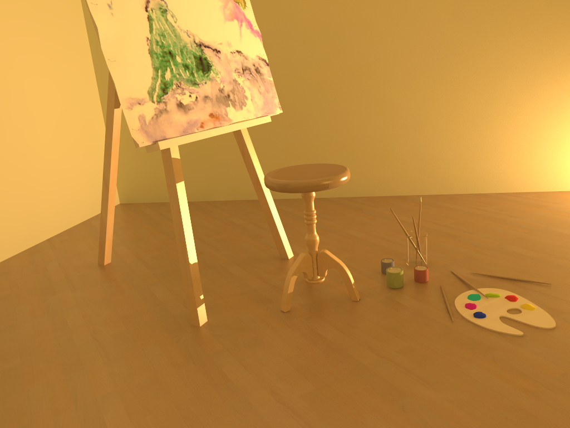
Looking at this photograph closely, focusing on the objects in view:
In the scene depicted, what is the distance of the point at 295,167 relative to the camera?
2.11 m

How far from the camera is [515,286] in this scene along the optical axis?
205 cm

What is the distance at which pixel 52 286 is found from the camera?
2.53m

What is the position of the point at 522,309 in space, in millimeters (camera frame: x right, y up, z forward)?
(893, -358, 1853)

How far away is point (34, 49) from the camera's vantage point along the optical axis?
10.8ft

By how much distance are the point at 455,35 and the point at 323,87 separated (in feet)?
3.03

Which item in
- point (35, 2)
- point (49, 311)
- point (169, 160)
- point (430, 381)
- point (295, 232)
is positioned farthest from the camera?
point (35, 2)

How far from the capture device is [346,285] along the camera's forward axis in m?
2.05

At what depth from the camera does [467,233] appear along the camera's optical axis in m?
2.71

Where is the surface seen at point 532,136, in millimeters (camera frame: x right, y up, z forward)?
(1643, 514, 3270)

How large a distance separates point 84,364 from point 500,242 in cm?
202

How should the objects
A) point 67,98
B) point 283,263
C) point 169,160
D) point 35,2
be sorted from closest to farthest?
point 169,160 < point 283,263 < point 35,2 < point 67,98

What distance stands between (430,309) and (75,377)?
4.35ft

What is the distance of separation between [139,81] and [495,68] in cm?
241

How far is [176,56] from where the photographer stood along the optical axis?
197cm

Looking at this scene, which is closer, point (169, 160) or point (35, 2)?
point (169, 160)

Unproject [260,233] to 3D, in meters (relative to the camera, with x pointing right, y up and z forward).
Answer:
(-0.15, -0.12, 3.06)

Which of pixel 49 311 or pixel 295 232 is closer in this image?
pixel 49 311

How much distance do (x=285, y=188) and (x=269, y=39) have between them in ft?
6.59

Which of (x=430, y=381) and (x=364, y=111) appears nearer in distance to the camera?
(x=430, y=381)

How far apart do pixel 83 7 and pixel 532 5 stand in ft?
10.4

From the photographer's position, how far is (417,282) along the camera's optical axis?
2173 millimetres

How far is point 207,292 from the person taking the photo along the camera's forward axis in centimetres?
228
